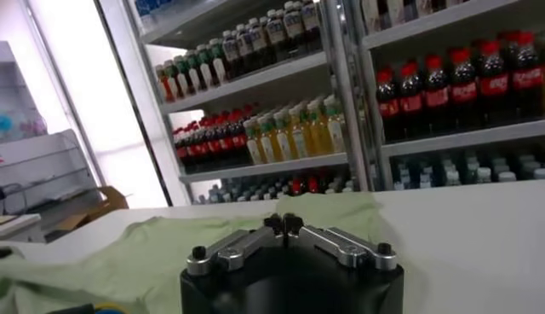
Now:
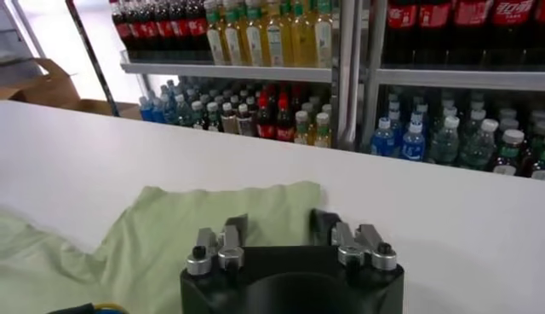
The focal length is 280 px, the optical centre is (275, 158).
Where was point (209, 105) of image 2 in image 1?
[251, 198]
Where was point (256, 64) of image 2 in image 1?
[287, 159]
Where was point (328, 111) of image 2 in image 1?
[350, 186]
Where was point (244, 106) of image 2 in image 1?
[281, 193]
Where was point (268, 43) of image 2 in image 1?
[294, 142]
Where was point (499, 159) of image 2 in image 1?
hidden
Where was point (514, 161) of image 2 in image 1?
hidden
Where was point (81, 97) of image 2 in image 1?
hidden
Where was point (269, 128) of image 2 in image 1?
hidden
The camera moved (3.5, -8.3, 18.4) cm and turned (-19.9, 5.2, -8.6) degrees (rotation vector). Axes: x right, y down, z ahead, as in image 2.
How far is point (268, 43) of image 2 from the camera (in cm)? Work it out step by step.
In image 1: (294, 142)
Lens distortion: small
With the camera's turn undone = (294, 142) rotated by (19.9, -5.2, 8.6) degrees = (279, 40)
Parallax in x = 279 − 268 = 11 px
Pixels from centre = 279 − 275 = 4 px
Depth = (focal length × move right − pixels from centre × move ahead) / parallax = (280 × 3.5 − 4 × 18.4) / 11 = (980 − 73.6) / 11 = 906.4 / 11 = 82.4 cm
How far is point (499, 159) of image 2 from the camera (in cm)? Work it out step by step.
In image 1: hidden, so can't triangulate
Depth ≈ 65.6 cm
